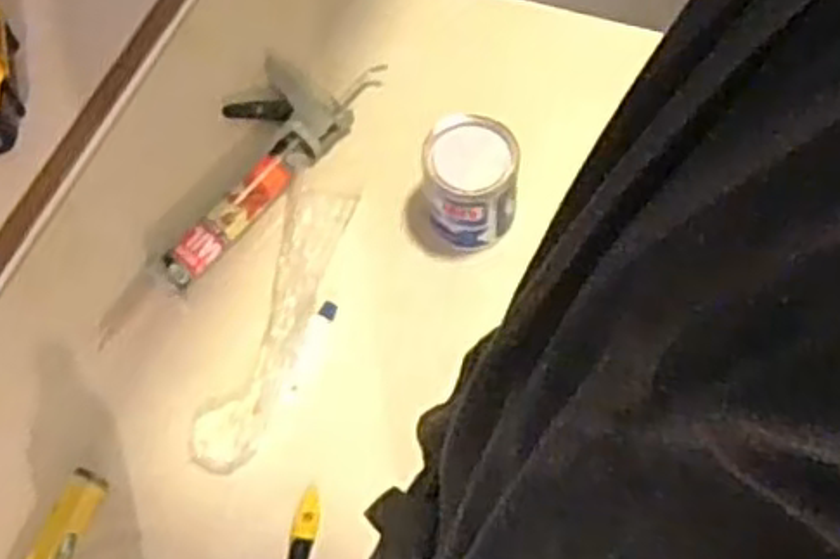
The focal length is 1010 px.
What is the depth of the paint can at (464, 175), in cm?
109.0
